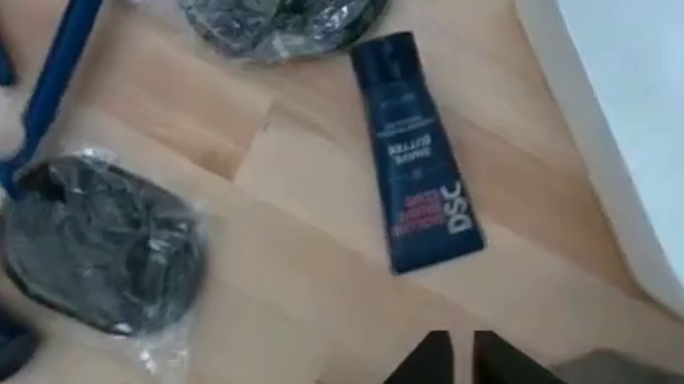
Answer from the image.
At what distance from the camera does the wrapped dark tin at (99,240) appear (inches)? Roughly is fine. Estimated at 9 inches.
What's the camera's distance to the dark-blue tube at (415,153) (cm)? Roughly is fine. Maybe 24 centimetres.
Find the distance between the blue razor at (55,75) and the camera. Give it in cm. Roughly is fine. Roughly 22 centimetres from the viewpoint.
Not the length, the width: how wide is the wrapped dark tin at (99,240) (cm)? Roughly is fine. Around 9 centimetres, I'd say.
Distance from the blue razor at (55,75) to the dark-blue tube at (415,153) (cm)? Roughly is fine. Roughly 16 centimetres in a straight line.
